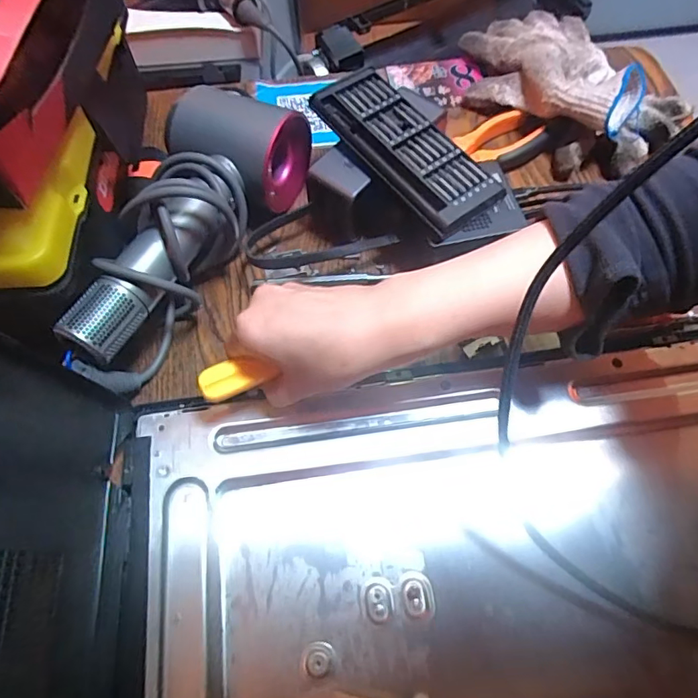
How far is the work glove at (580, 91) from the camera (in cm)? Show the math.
Opposite edges: (462, 35), (675, 132)
Real span ≈ 21.6 cm
Apparent span = √((675 − 462)² + (132 − 35)²) = 234 px
Focal length ≈ 500 px
Depth = focal length × real span / apparent span = 500 × 21.6 / 234 = 46.2 cm
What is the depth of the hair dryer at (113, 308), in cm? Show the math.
Opposite edges: (251, 98), (107, 365)
Real span ≈ 22.3 cm
Apparent span = √((251 − 107)² + (365 − 98)²) = 303 px
Depth = focal length × real span / apparent span = 500 × 22.3 / 303 = 36.8 cm
